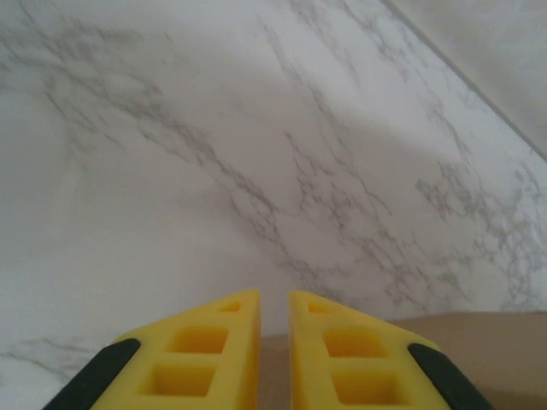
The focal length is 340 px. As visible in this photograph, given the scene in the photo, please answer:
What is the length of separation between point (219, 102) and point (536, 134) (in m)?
0.575

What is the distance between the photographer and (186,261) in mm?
178

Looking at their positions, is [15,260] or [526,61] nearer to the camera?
[15,260]

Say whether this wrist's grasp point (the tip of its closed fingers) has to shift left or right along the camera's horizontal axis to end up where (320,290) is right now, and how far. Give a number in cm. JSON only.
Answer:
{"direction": "right", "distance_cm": 3.2}

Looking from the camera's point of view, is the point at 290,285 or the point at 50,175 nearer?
the point at 50,175

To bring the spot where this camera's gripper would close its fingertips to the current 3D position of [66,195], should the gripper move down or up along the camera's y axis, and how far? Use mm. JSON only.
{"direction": "up", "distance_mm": 33}

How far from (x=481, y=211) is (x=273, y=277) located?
30.6 cm

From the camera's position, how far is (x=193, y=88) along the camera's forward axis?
195 mm

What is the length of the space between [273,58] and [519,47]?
1.130 feet

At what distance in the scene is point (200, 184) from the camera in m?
0.189

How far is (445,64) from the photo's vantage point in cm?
38.7

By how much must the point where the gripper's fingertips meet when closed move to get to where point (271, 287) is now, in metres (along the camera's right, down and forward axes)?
(-0.002, 0.022, 0.112)

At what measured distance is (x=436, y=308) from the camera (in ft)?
1.007

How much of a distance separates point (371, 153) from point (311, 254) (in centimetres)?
11.0

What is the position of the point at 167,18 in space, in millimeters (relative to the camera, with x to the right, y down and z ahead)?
(-61, -107, 191)

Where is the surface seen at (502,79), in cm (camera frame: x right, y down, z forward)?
(31.2, -16.8, 44.9)

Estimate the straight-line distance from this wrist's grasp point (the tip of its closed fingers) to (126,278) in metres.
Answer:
0.096

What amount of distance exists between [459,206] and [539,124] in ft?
1.004

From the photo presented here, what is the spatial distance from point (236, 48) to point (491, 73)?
0.393 m

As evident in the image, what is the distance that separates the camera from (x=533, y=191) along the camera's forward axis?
1.634 ft

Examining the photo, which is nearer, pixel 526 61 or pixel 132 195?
pixel 132 195

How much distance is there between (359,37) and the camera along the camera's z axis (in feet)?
0.970

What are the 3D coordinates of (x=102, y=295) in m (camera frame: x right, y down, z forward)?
(-0.078, 0.042, 0.153)

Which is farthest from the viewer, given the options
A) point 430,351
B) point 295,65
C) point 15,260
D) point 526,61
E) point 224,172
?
point 526,61

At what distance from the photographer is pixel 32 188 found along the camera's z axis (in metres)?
0.143

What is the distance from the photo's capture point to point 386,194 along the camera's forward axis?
28.7cm

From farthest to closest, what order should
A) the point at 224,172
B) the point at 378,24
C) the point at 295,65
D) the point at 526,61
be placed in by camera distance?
the point at 526,61 > the point at 378,24 > the point at 295,65 > the point at 224,172
